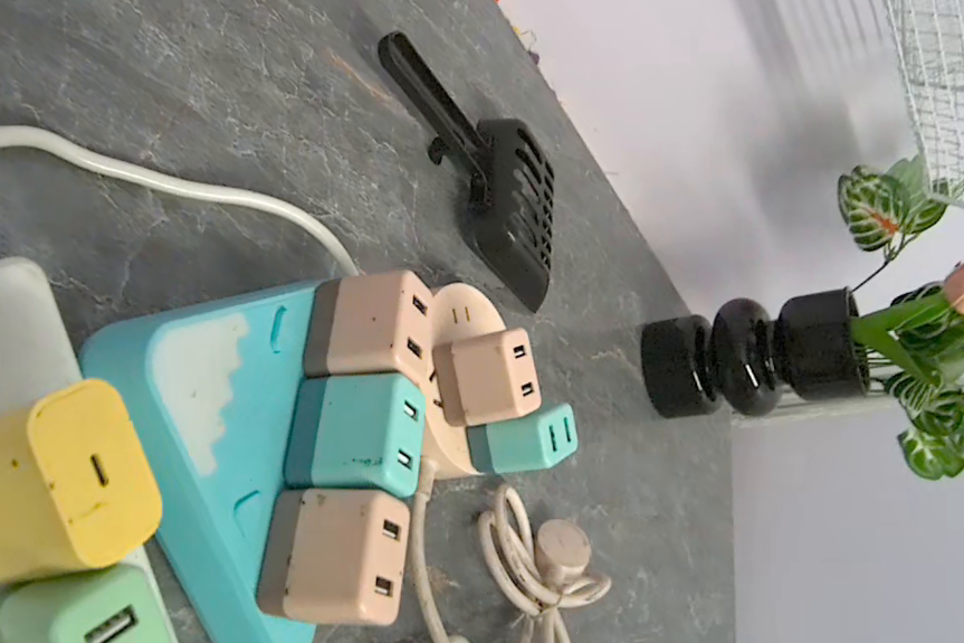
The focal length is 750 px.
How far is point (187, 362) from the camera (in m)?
0.25
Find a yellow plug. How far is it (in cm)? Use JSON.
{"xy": [49, 483], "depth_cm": 17.7}
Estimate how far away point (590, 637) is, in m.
0.53
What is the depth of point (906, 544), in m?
0.80
